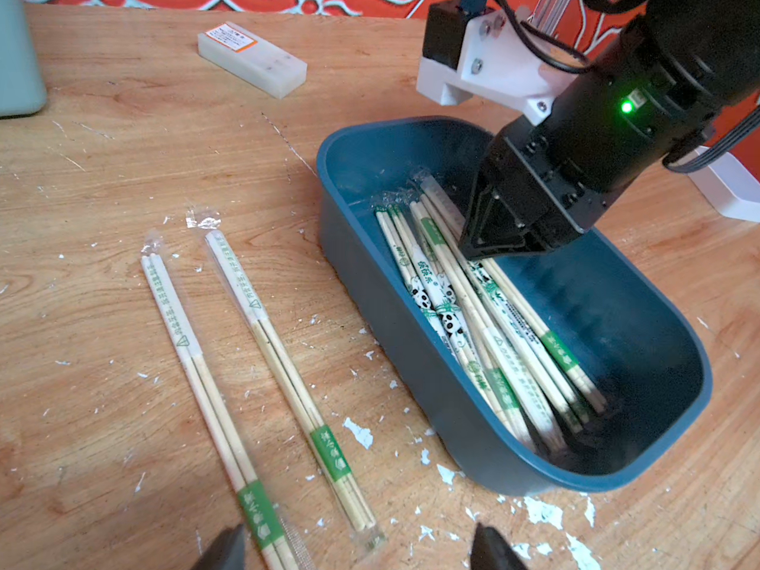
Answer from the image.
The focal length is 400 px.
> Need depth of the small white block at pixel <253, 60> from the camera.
37.9 centimeters.
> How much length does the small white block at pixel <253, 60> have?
10.3 centimeters.
